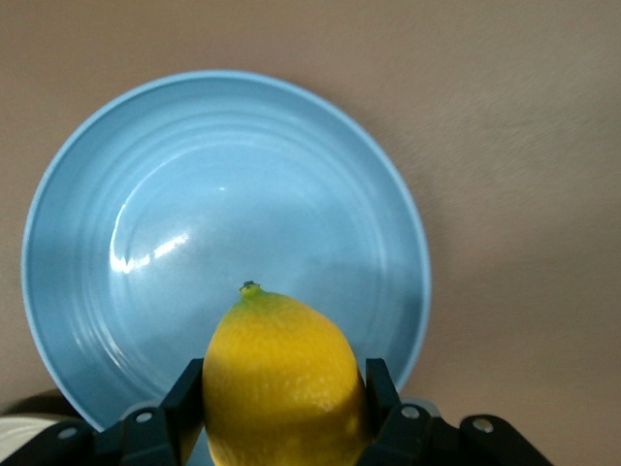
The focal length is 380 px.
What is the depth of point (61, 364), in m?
0.188
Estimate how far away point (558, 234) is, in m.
0.188
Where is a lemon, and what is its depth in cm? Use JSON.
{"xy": [282, 380], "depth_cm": 11.9}
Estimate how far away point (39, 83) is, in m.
0.202
